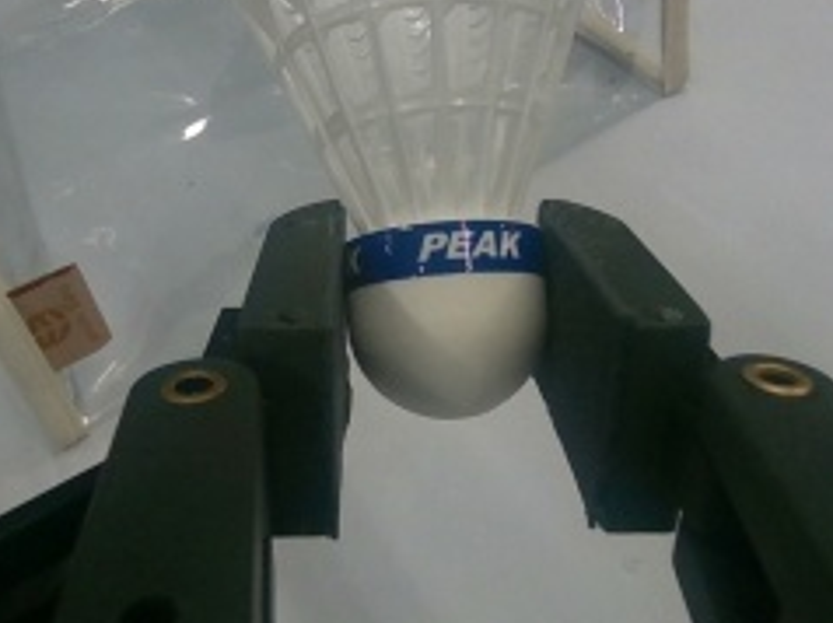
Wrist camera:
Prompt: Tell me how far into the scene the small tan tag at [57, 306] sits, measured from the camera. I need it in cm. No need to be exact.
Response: Its depth is about 19 cm.

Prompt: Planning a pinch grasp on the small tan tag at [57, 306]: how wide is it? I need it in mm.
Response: roughly 16 mm

